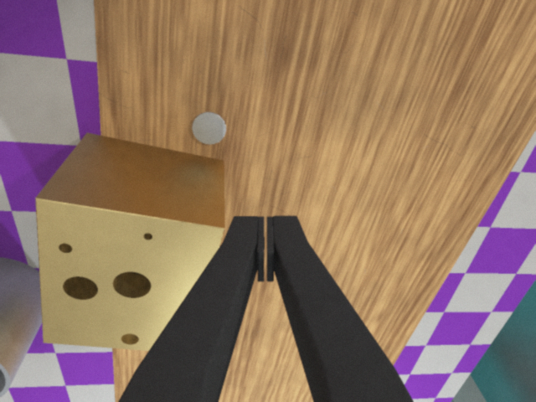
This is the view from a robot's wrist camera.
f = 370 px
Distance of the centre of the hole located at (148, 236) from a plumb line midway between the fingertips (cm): 6.6 centimeters
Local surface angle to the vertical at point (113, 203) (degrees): 0 deg
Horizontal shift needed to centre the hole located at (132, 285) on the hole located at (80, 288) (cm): 2.8 centimeters
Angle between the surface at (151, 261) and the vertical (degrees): 90 deg
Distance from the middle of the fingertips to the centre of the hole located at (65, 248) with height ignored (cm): 10.6 centimeters
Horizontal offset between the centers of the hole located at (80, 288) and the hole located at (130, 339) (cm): 5.0 centimeters
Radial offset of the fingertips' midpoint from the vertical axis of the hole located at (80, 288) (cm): 12.0 centimeters
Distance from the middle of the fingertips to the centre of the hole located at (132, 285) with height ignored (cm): 9.8 centimeters
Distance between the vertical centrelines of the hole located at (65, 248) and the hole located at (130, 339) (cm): 7.8 centimeters
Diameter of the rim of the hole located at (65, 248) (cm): 0.6 centimeters
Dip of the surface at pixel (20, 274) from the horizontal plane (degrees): 90 deg
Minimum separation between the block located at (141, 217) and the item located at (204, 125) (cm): 1.0 centimeters
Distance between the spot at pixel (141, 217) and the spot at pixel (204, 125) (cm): 8.5 centimeters
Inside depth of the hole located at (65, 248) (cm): 0.5 centimeters
